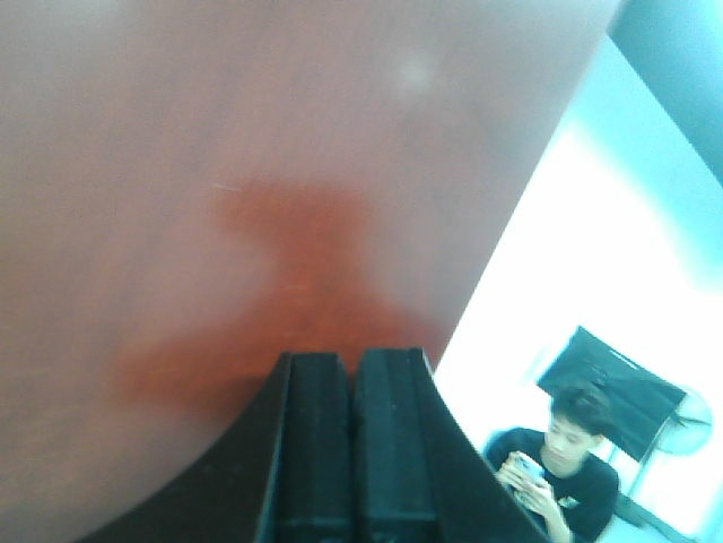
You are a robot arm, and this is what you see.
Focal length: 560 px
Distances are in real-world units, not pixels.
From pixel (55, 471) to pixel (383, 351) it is 7.8 centimeters.
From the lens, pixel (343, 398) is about 10.2 centimeters away.
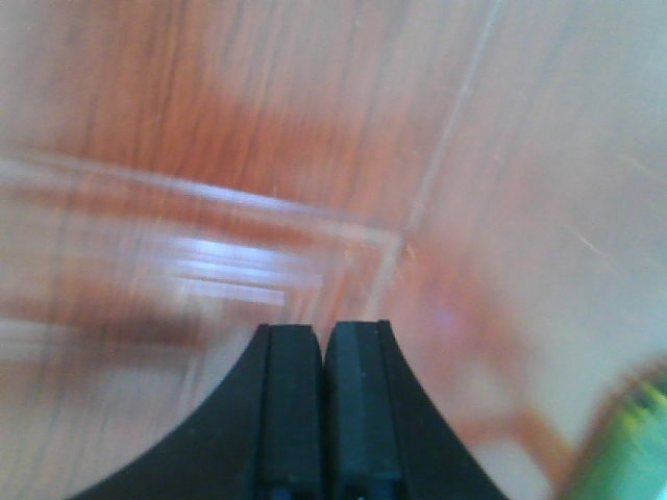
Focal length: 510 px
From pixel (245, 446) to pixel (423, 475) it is 2.4 centimeters.
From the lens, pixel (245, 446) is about 7.1 centimeters away.
